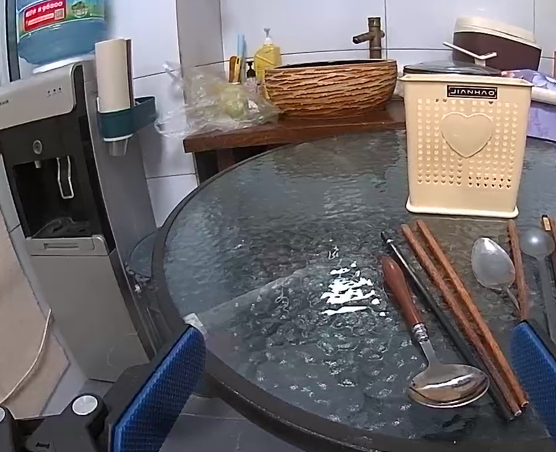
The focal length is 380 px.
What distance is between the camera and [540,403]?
0.243ft

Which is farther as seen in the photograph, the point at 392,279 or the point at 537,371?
the point at 392,279

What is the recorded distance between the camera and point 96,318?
0.992m

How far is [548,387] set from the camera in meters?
0.070

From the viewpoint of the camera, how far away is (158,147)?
1054 millimetres

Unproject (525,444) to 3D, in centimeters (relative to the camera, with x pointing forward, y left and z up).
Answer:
(14.4, -12.2, -11.9)

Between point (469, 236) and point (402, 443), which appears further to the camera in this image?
point (469, 236)

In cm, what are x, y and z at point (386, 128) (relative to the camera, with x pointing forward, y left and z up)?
(87.7, -26.0, 23.9)

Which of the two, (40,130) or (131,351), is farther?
(131,351)

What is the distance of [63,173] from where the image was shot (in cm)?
83.3

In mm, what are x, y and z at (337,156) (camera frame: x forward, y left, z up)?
(668, -104, 124)

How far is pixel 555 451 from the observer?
13.1 cm

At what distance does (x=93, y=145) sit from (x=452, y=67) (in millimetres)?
934

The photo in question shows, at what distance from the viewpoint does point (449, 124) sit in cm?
35.5

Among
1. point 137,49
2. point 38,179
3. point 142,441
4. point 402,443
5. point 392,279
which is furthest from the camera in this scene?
point 137,49

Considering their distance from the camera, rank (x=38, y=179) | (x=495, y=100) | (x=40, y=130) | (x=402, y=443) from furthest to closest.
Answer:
(x=38, y=179) > (x=40, y=130) > (x=495, y=100) > (x=402, y=443)

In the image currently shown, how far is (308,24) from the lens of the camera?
1208 mm

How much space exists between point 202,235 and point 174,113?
0.629 m

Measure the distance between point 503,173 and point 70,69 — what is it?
841 millimetres

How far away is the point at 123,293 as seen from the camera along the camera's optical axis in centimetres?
94.4

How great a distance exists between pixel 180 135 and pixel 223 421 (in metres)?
0.788

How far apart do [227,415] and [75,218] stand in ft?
2.208

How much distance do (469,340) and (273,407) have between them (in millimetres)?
138
